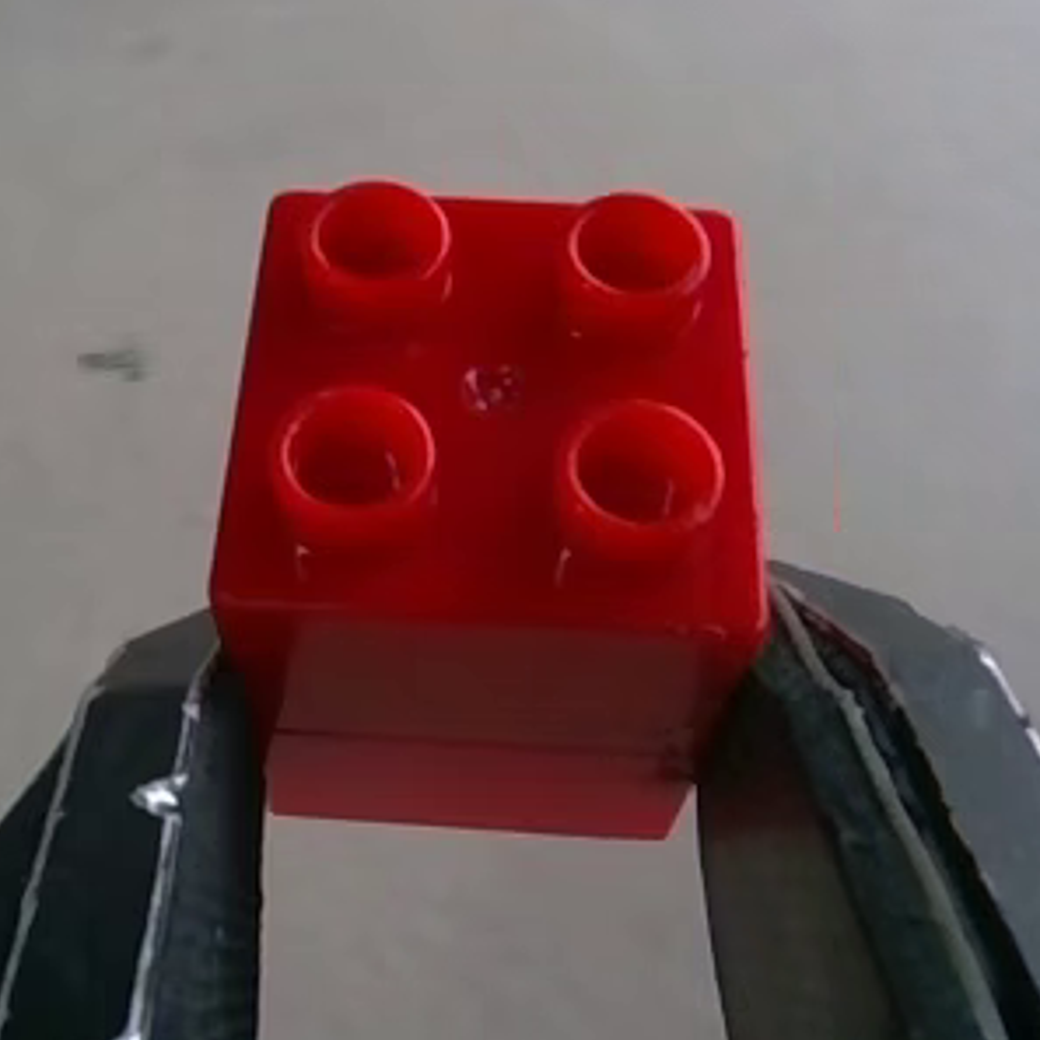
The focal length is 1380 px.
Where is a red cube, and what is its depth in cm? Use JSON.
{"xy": [488, 495], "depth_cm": 8.1}
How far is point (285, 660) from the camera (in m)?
0.082
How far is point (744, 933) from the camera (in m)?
0.079
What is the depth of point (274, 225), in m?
0.091
